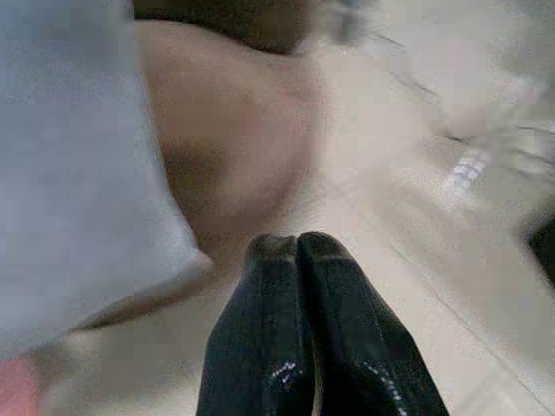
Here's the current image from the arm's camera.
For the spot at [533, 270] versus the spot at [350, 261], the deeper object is the spot at [533, 270].
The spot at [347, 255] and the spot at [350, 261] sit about 3 millimetres from each other.
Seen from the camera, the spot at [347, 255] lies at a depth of 82 millimetres.
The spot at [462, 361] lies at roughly 886 millimetres from the camera.
